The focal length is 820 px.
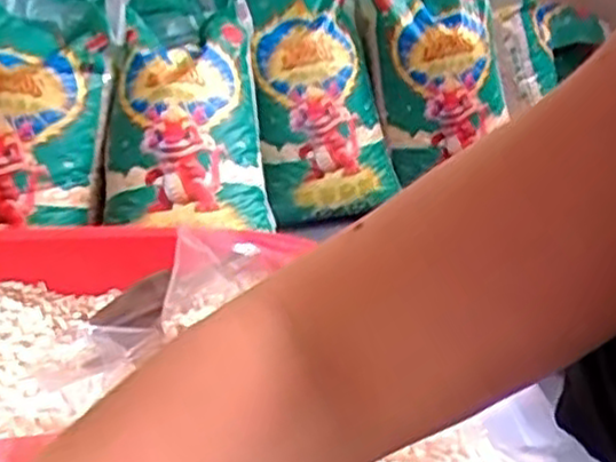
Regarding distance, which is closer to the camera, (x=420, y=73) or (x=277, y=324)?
(x=277, y=324)

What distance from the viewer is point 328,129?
189.6 cm

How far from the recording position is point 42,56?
5.678 ft

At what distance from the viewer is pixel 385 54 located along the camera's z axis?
193.5 cm

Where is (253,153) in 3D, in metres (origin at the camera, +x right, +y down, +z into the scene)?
(-0.111, -0.157, 1.677)

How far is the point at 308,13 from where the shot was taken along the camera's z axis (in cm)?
194.6

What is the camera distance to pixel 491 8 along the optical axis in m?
2.026

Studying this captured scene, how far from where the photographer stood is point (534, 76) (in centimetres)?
214.5

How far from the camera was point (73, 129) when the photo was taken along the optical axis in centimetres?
164.8

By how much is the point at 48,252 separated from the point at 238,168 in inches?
19.72

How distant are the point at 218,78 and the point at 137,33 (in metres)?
0.272

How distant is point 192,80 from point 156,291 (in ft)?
2.143

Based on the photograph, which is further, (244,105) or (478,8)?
(478,8)

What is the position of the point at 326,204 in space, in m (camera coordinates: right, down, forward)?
(0.044, -0.062, 1.890)

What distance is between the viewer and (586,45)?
2.585 meters

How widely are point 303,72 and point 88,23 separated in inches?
19.28

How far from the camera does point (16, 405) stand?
39.32 inches

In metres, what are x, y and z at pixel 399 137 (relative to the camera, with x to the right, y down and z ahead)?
(0.218, -0.223, 1.958)

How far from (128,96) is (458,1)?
85.5cm

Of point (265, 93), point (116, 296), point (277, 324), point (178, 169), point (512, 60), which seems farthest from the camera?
point (512, 60)

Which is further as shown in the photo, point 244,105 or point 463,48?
point 463,48

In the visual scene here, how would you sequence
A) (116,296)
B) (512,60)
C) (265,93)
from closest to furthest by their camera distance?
(116,296)
(265,93)
(512,60)

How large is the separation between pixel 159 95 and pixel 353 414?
144.4 cm
